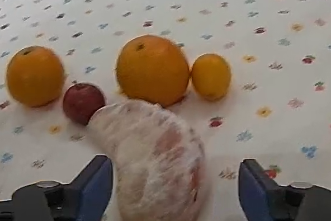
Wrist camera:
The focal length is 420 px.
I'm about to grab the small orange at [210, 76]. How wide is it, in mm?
roughly 23 millimetres

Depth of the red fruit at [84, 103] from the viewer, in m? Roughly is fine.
The depth is 0.23 metres.

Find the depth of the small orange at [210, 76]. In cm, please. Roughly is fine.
Its depth is about 23 centimetres.

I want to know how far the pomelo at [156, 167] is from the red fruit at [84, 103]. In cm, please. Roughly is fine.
Around 8 centimetres.

